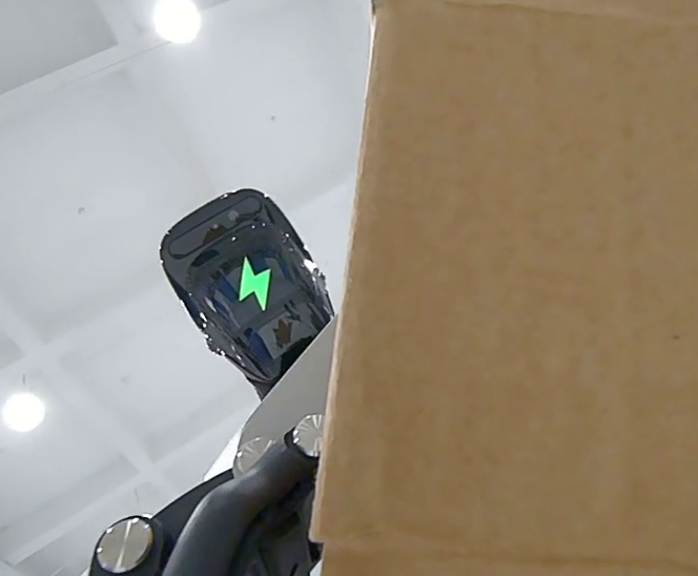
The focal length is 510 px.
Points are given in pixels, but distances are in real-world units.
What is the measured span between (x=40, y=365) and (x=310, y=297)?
3.533 m

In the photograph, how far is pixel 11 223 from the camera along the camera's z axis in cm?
298.1

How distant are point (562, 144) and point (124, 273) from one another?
358.6cm

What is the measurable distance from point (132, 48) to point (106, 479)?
10.272 ft

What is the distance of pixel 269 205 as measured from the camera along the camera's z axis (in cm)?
54.9

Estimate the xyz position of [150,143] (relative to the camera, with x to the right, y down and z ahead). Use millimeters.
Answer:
(-1166, -834, 3022)

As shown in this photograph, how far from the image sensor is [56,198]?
9.825ft

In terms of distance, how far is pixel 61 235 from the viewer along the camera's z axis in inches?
122.26

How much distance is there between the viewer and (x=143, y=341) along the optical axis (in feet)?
11.860

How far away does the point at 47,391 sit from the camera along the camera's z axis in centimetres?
352.6

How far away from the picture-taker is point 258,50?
2.973 m

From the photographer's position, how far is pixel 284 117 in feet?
10.497

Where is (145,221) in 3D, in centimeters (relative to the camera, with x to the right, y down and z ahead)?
(-127.3, -40.7, 322.9)

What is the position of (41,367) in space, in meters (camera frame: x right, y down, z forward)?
(-2.022, 0.523, 3.439)

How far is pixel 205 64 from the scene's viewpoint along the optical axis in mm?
2923

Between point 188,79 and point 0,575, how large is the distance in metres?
3.989

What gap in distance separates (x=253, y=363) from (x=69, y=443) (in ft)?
12.873

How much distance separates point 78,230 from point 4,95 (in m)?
0.805
